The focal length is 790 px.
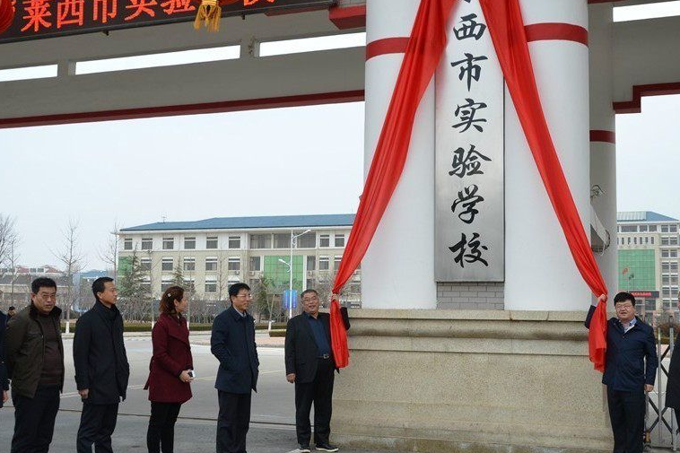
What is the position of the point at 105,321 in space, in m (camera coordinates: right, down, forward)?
(-1.55, 0.63, 5.19)

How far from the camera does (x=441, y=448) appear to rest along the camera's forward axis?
6.19 m

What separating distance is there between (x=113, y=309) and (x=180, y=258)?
56851mm

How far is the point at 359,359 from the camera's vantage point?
655cm

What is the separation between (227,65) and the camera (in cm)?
1056

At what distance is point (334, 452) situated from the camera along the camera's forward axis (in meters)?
6.33

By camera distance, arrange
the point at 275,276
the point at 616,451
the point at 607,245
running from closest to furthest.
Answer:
the point at 616,451 → the point at 607,245 → the point at 275,276

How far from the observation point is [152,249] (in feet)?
205

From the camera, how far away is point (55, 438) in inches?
274

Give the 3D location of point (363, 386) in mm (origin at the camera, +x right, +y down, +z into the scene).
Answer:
(196, 1317, 6527)

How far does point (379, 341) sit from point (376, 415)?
0.60 m

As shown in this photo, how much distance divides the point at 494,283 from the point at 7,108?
26.7ft

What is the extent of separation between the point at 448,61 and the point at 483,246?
160 cm

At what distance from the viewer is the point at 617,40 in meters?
10.0

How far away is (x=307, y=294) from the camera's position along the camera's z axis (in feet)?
21.5

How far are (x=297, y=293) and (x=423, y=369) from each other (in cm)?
4652

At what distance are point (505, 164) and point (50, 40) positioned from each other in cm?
752

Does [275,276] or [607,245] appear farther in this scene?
[275,276]

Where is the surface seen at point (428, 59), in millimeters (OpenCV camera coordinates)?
(742, -1403, 6643)

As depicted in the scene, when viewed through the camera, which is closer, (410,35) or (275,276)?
(410,35)

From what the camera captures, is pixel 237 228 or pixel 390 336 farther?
pixel 237 228

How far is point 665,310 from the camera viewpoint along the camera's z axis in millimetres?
52912

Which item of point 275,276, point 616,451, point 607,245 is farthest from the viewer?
point 275,276
